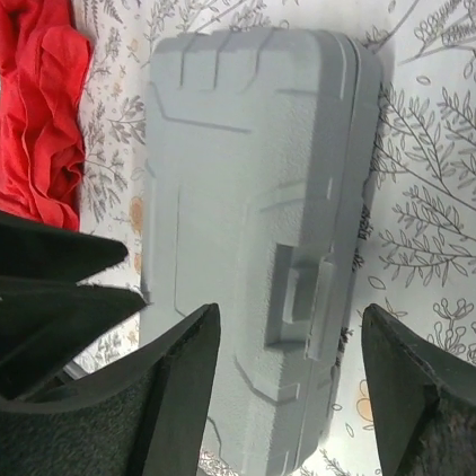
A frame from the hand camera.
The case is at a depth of 16.0cm.
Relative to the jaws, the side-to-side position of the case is 1.0cm to the left.
